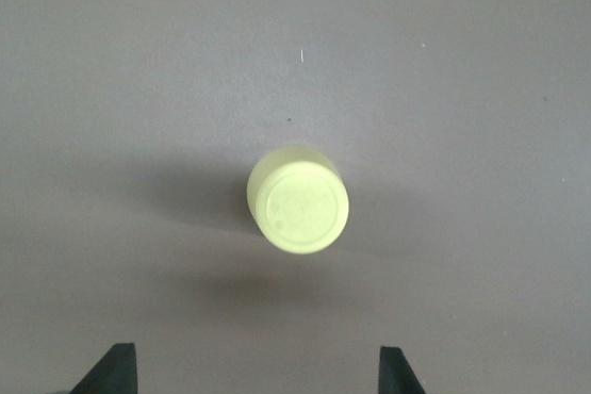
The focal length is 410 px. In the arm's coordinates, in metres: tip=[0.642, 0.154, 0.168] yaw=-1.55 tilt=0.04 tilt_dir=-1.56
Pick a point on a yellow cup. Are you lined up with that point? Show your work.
Yellow cup: at (299, 199)
Where the gripper would land: (264, 254)
Error right in the image ≈ 0.022 m
Error up in the image ≈ 0.053 m
Image right, in the arm's axes = (cos(yaw), sin(yaw)) = (cos(-1.55), sin(-1.55)) = (0.021, -1.000)
Image up, in the arm's axes = (-sin(yaw), cos(yaw)) = (1.000, 0.021)
Move = error right × image right + error up × image up = 0.022 × (0.021, -1.000) + 0.053 × (1.000, 0.021) = (0.053, -0.021) m
Target = tip + move = (0.642, 0.154) + (0.053, -0.021) = (0.695, 0.133) m
Length of the move = √(0.053² + (-0.021)²) = 0.057 m
Lined up (within 0.02 m)? 0.057 ≥ 0.02, so no
